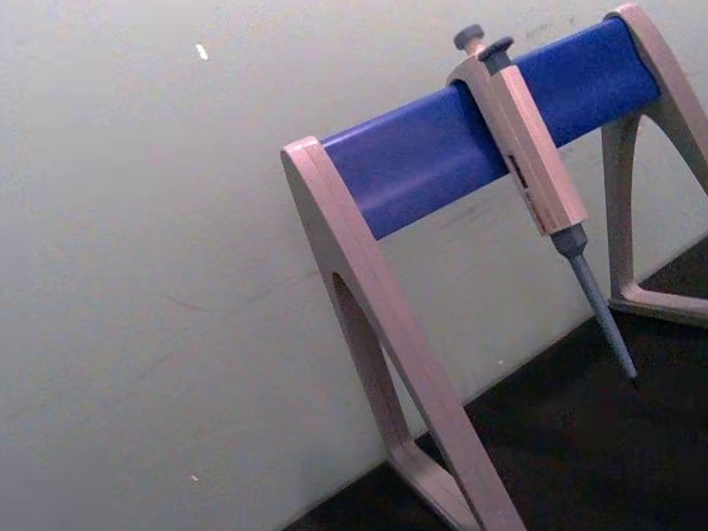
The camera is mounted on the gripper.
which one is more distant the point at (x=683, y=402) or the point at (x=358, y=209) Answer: The point at (x=683, y=402) is farther.
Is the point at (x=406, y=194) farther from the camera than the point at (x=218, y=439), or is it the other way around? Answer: the point at (x=218, y=439)
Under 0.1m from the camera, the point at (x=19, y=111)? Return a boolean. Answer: False
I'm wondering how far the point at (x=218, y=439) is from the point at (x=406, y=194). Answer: It's about 0.265m.
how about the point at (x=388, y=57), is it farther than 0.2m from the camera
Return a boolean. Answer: True
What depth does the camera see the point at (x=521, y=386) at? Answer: It's roughly 0.461m from the lens.
